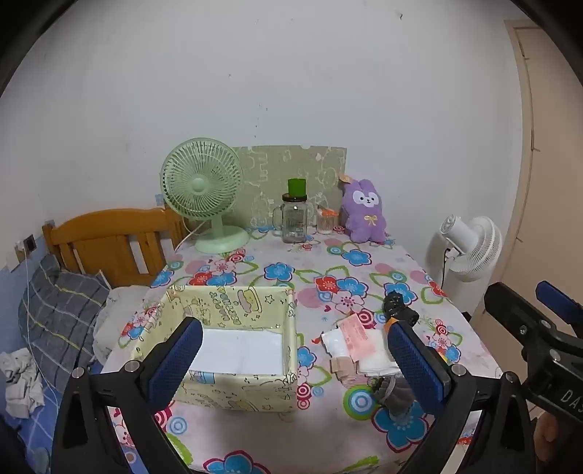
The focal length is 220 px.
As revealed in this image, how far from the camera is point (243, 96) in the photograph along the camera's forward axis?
0.56m

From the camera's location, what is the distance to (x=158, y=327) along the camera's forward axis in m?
0.25

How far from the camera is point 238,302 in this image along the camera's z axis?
1.057ft

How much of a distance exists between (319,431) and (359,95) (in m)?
0.85

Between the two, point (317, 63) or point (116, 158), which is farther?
point (116, 158)

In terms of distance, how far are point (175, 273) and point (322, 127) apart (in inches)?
24.15

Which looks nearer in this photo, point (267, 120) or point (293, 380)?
point (293, 380)

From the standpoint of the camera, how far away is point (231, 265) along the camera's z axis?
1.817 feet

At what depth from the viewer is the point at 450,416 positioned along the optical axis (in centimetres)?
4.1

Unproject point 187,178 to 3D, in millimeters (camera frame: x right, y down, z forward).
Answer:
(-248, -178, 458)

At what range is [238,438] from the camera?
19.9 centimetres

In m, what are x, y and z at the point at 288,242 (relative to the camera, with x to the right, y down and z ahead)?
(-0.015, -0.037, 0.664)

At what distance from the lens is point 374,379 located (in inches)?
10.78

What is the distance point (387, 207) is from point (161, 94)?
2.995 feet

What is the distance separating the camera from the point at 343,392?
0.26m

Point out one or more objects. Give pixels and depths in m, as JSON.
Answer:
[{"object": "pale yellow fabric box", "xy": [240, 317], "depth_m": 0.332}, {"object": "green desk fan", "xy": [204, 193], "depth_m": 0.484}, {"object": "small cup", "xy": [325, 220], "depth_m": 0.700}, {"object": "wooden headboard", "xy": [109, 240], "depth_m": 0.694}, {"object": "purple plush rabbit", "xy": [366, 209], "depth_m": 0.654}, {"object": "green lid", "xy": [297, 187], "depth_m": 0.596}]

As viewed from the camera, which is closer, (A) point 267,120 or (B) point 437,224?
(A) point 267,120

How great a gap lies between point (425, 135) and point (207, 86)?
2.573 ft
